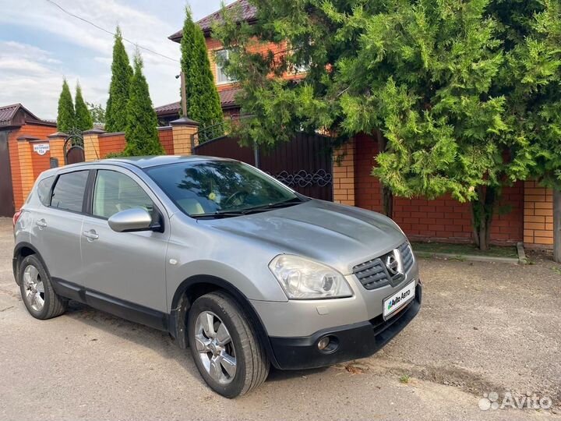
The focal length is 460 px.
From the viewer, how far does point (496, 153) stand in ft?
17.4

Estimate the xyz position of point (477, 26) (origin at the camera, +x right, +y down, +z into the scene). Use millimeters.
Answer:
(2107, -1965, 4906)

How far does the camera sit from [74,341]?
13.8ft

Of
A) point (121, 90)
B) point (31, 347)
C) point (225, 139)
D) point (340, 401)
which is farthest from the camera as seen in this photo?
point (121, 90)

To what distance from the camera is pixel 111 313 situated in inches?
152

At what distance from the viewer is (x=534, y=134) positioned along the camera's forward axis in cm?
513

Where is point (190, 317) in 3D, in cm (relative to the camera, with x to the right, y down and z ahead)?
(-63, 75, 322)

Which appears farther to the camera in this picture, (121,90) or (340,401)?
(121,90)

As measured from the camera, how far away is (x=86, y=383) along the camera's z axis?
341 cm

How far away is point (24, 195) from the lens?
13539 mm

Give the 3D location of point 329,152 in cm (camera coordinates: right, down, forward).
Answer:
(80, -95, 749)

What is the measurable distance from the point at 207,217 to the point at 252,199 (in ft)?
2.15

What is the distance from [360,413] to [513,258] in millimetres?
4087

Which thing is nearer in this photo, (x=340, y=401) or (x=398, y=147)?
(x=340, y=401)

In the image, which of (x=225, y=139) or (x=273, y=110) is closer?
(x=273, y=110)

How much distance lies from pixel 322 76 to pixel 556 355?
4156 millimetres

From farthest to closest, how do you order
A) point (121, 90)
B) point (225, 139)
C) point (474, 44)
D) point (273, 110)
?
point (121, 90), point (225, 139), point (273, 110), point (474, 44)

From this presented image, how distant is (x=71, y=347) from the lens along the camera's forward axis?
4078 mm

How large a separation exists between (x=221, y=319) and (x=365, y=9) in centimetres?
446

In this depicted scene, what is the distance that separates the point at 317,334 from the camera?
2746mm

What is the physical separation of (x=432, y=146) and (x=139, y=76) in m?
7.54

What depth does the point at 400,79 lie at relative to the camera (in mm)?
5289

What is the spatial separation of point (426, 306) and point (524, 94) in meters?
2.66
